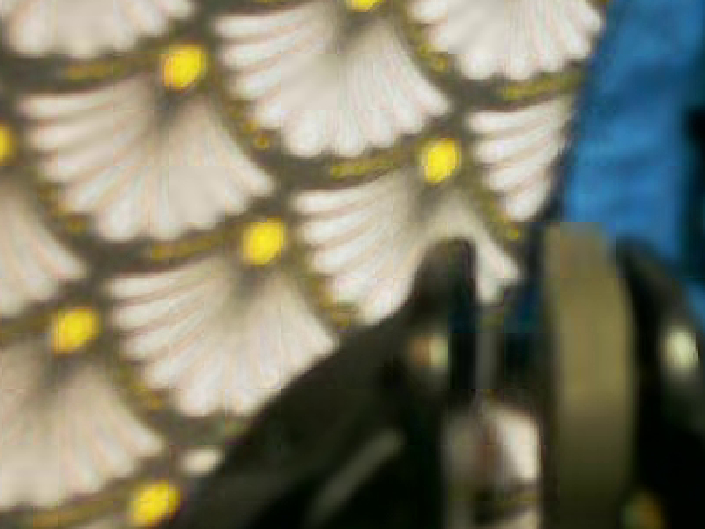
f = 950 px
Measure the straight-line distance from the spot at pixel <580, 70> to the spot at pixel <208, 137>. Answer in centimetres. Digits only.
5.6
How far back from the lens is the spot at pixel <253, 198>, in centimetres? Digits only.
14.3
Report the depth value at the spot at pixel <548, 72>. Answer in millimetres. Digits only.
145
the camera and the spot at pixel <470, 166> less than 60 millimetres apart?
No.
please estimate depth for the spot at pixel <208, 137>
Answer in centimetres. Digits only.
14.3
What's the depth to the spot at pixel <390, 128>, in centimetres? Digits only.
14.4
